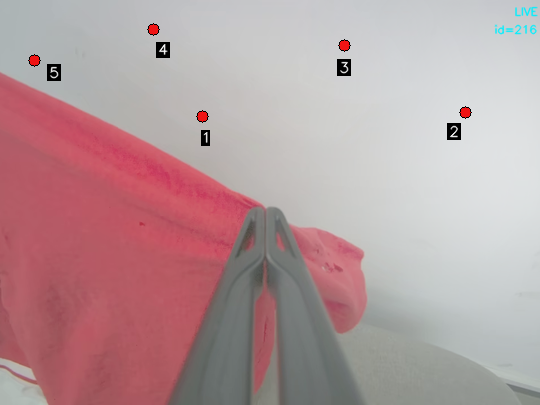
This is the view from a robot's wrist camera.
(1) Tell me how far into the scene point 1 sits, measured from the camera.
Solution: 39.4 centimetres
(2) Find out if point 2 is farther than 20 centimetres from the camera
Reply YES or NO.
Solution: YES
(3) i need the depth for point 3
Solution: 30.4 centimetres
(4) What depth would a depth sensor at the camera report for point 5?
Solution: 38.9 centimetres
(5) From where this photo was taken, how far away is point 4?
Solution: 33.1 centimetres
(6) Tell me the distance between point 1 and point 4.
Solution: 12.0 centimetres
